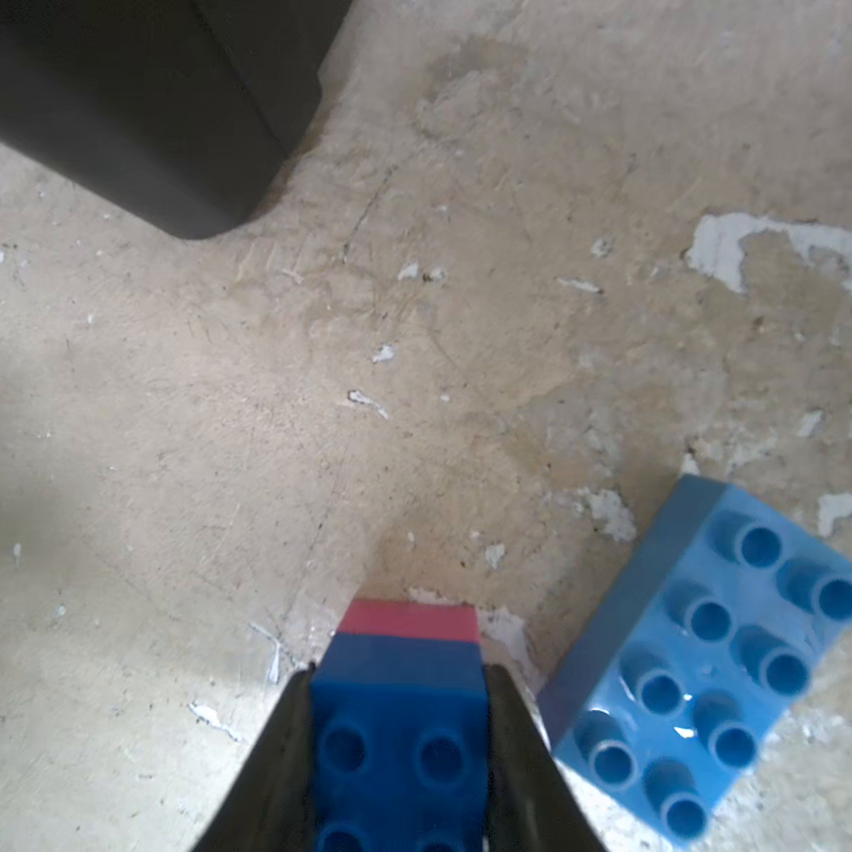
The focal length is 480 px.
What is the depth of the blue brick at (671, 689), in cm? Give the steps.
Real size ≈ 6.3 cm
Edge pixels: (603, 791), (788, 520)
Size in pixels = √((788 − 603)² + (791 − 520)²) = 328 px
Depth = focal length × real size / size in pixels = 480 × 6.3 / 328 = 9.2 cm
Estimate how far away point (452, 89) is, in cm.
11.7
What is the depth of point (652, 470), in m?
0.114
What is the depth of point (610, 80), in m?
0.113
